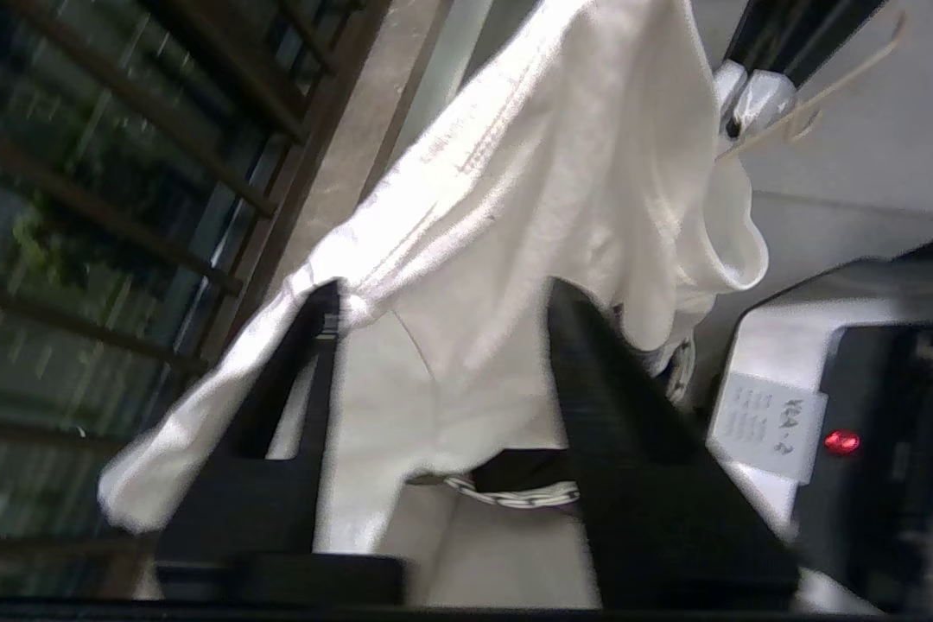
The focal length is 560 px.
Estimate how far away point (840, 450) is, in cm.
58.5
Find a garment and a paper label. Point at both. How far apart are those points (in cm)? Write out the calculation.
Garment: pixel (556, 182), depth ≈ 17.8 cm
Paper label: pixel (764, 433), depth ≈ 61.0 cm
Offset in the image plane ≈ 38.9 cm
Depth offset = 61.0 - 17.8 = 43.2 cm
Total distance = √(offset in the image plane² + depth offset²) = √(38.9² + 43.2²) = 58.1 cm
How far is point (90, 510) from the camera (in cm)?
72.7
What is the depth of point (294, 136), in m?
0.85
